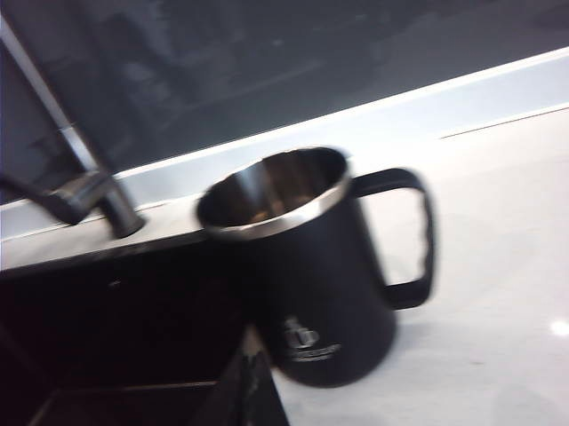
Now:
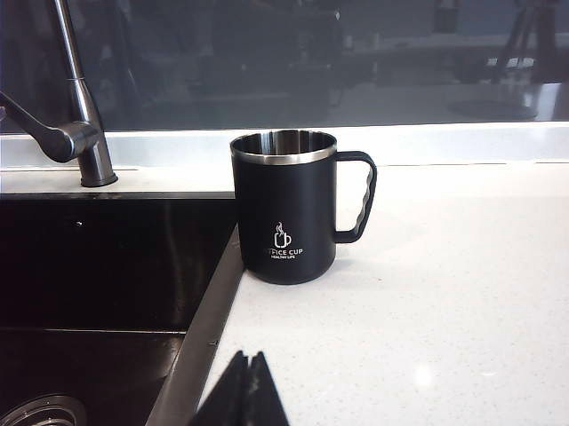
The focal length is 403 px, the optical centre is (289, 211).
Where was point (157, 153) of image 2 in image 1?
[184, 180]
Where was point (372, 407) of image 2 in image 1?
out of view
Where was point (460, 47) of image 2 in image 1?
out of view
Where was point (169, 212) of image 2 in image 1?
[197, 259]
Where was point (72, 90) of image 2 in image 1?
[66, 141]
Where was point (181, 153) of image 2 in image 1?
[209, 175]
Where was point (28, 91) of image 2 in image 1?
[43, 145]
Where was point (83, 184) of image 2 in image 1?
[114, 235]
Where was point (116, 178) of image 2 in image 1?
[144, 222]
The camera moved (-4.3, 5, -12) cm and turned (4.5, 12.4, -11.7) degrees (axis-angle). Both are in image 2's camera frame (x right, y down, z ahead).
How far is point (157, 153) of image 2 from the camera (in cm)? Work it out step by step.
In image 1: (184, 180)
Lens distortion: small
Without the rotation = (184, 180) rotated by (-4.5, -12.4, 11.7) degrees = (91, 179)
Shift in x = 91 − 157 = -66 px
Pixels from centre = 91 − 289 = -198 px
Depth = (focal length × move right − pixels from centre × move ahead) ÷ shift = (403 × (-4.3) − (-198) × (-12)) ÷ (-66) = (-1732.9 − 2376) ÷ (-66) = -4108.9 ÷ (-66) = 62.3 cm
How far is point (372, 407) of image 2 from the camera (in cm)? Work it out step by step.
In image 1: out of view, so can't triangulate
Depth by eye ≈ 22.1 cm
